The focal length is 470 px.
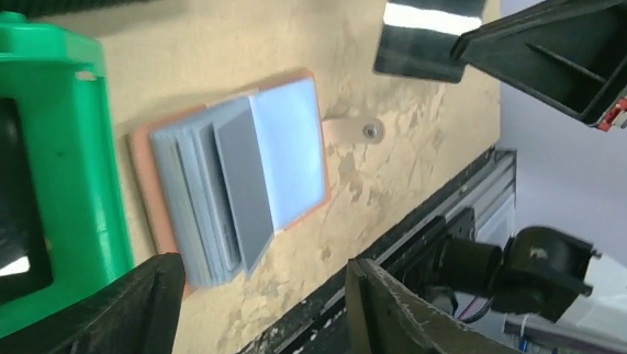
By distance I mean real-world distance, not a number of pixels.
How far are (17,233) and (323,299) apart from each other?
0.259 m

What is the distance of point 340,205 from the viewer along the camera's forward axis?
0.406m

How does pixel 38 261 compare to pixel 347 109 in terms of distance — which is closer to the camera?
pixel 38 261

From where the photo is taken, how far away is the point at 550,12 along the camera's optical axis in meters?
0.261

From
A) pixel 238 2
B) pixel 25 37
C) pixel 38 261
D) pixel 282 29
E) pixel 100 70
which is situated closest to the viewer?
pixel 25 37

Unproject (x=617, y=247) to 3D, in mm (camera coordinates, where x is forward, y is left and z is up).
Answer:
(717, -451, -105)

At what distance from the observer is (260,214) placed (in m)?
0.297

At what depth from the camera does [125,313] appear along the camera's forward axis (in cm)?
9.3

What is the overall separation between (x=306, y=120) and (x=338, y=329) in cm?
19.6

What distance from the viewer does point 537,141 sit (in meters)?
0.740

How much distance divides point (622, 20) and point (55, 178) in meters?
0.293

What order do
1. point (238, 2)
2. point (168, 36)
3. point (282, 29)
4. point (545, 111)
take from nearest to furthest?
point (168, 36), point (238, 2), point (282, 29), point (545, 111)

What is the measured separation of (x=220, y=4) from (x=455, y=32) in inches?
5.36

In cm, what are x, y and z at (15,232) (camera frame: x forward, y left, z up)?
(19.6, 12.9, -2.4)

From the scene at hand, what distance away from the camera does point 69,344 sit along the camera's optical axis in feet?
0.244

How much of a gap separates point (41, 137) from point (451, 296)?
1.523 feet

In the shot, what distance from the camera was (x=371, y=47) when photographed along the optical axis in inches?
16.48

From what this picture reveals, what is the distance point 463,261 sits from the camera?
52.1 centimetres

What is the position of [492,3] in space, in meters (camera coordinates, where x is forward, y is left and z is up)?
(0.653, -0.241, 0.234)

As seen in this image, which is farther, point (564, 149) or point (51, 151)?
point (564, 149)

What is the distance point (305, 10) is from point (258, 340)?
0.243 meters

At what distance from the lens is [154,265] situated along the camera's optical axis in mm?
123

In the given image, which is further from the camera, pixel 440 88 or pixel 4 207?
pixel 440 88
